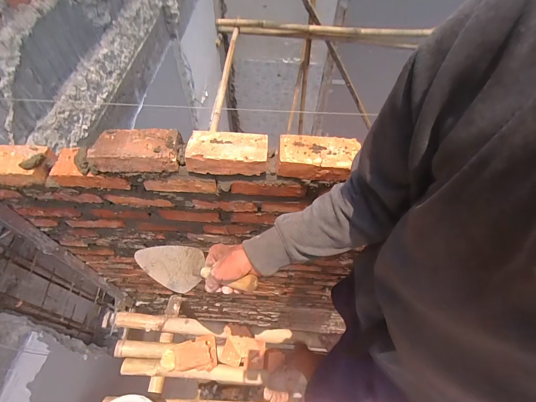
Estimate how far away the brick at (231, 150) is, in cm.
54.7
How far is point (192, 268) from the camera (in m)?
0.55
